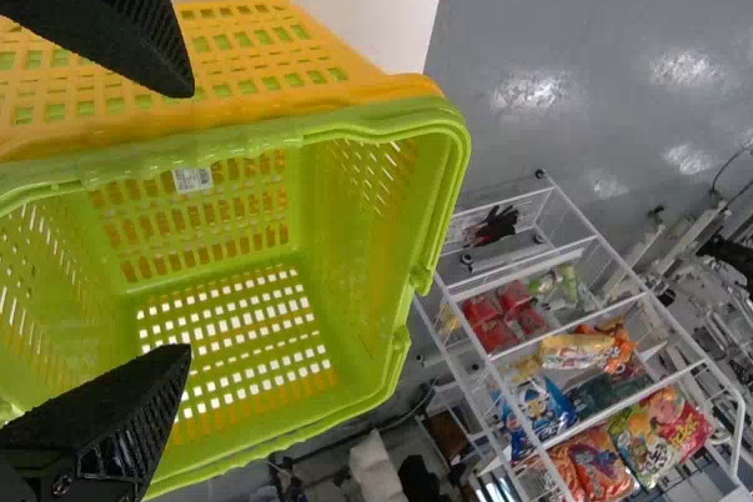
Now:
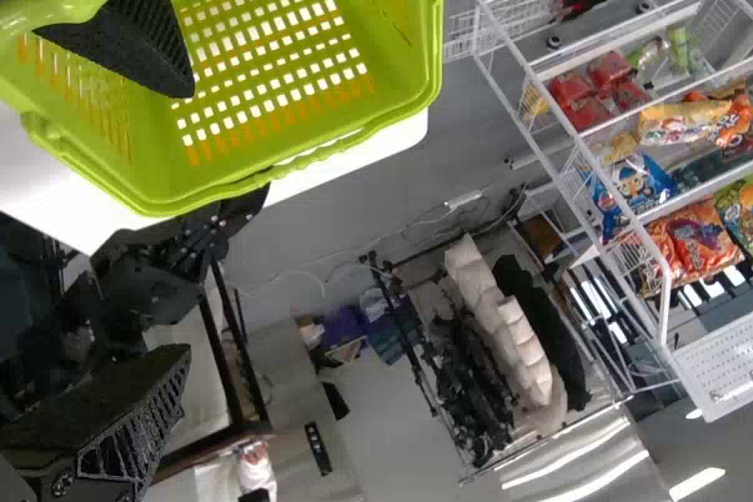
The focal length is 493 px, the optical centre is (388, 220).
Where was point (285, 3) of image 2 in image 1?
[266, 296]
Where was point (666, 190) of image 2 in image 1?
[565, 413]
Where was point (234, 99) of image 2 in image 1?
[209, 383]
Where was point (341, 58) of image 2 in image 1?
[310, 353]
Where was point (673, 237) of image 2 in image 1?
[575, 463]
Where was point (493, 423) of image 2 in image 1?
out of view
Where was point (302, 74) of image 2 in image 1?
[273, 366]
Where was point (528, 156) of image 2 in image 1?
[439, 356]
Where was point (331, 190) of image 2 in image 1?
hidden
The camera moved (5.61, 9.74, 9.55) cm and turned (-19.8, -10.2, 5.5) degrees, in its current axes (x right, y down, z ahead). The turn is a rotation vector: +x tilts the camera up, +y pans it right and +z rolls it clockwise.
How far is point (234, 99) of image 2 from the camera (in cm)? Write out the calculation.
In image 1: (209, 383)
Lens distortion: small
Corrected for the turn = (209, 383) rotated by (19.8, 10.2, -5.5) degrees = (317, 215)
Parallax in y = 215 - 99 = 116 px
Pixels from centre = 215 - 220 = -5 px
Depth = (focal length · move down - pixels from centre · move ahead) / parallax = (493 · 9.74 - (-5) · 9.55) / 116 = (4801.82 - (-47.75)) / 116 = 4849.57 / 116 = 41.8 cm
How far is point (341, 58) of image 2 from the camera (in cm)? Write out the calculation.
In image 1: (310, 353)
Lens distortion: small
Corrected for the turn = (310, 353) rotated by (19.8, 10.2, -5.5) degrees = (405, 181)
Parallax in y = 181 - 58 = 123 px
Pixels from centre = 181 - 220 = -39 px
Depth = (focal length · move down - pixels from centre · move ahead) / parallax = (493 · 9.74 - (-39) · 9.55) / 123 = (4801.82 - (-372.45)) / 123 = 5174.27 / 123 = 42.1 cm
